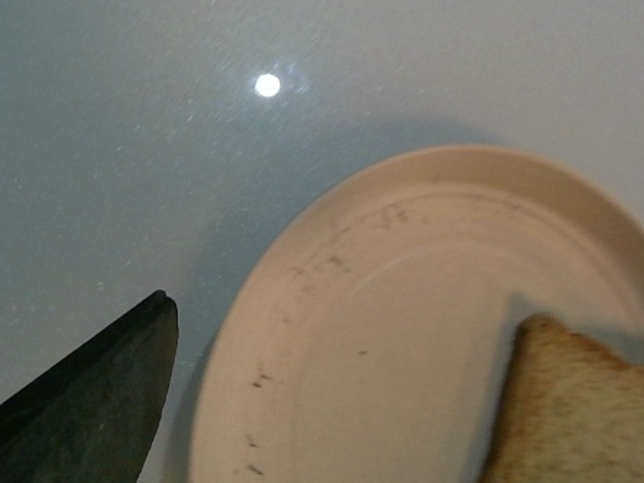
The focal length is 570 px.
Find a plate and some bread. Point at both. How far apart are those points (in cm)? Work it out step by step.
Plate: at (359, 333), depth ~ 22.3 cm
Bread: at (588, 447), depth ~ 21.5 cm
Offset in the image plane ~ 9.6 cm
Depth offset = 22.3 - 21.5 = 0.8 cm
Total distance = sqrt(offset in the image plane**2 + depth offset**2) = sqrt(9.6**2 + 0.8**2) = 9.6 cm
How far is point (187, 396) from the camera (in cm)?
20.4
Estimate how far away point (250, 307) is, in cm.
20.0
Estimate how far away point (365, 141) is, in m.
0.26
